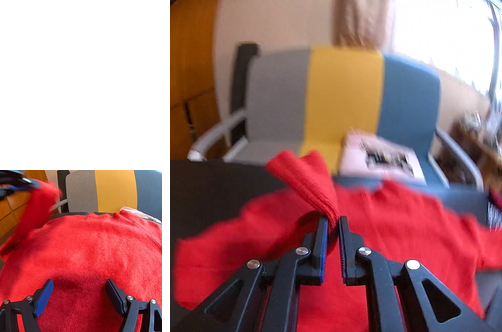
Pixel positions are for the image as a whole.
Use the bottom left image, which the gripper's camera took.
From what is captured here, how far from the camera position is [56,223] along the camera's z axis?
0.891 ft

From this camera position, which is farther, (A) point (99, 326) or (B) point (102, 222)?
(B) point (102, 222)

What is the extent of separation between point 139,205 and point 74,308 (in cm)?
82.1

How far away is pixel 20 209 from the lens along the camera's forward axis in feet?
2.759

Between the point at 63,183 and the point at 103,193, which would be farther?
the point at 63,183

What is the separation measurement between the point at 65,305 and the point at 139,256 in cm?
13.9

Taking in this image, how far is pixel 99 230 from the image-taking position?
0.197 m

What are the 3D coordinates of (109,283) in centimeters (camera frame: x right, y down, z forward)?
(3.4, 3.9, 9.5)

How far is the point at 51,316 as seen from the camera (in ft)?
0.275

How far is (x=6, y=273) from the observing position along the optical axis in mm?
143

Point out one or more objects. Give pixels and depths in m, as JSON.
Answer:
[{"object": "striped chair", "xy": [116, 188], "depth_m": 0.566}, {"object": "red sweater", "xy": [93, 256], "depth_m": 0.142}]

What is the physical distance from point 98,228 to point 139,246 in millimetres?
102

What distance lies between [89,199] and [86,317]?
901 mm

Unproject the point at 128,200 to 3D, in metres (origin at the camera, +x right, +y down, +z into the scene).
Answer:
(0.407, -0.441, 0.577)

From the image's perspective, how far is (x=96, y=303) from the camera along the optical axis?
3.66 inches

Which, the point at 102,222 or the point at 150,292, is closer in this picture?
the point at 150,292

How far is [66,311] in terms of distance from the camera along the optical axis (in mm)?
89

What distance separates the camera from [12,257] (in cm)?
18.1
